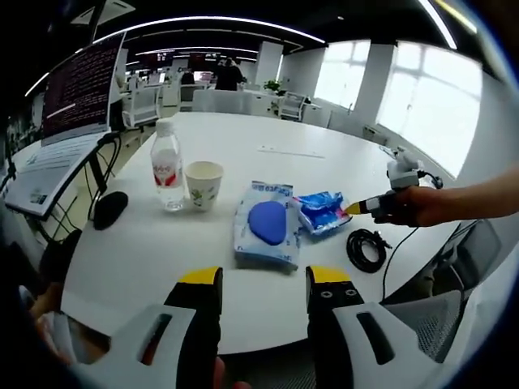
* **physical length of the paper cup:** 9.4 cm.
